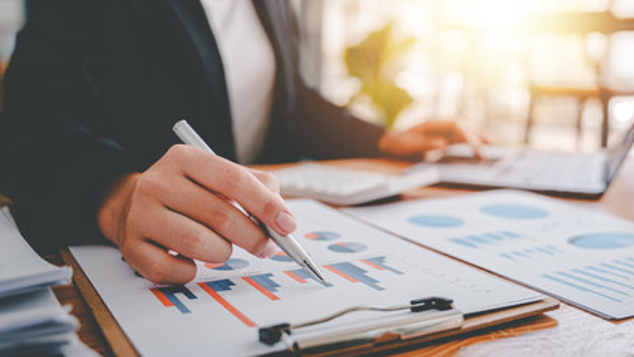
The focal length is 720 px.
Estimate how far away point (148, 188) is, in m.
0.444
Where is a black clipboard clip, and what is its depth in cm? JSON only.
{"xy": [369, 330], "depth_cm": 36.2}
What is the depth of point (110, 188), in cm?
54.3
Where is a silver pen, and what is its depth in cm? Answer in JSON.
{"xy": [276, 237], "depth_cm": 43.5}
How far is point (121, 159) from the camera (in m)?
0.545
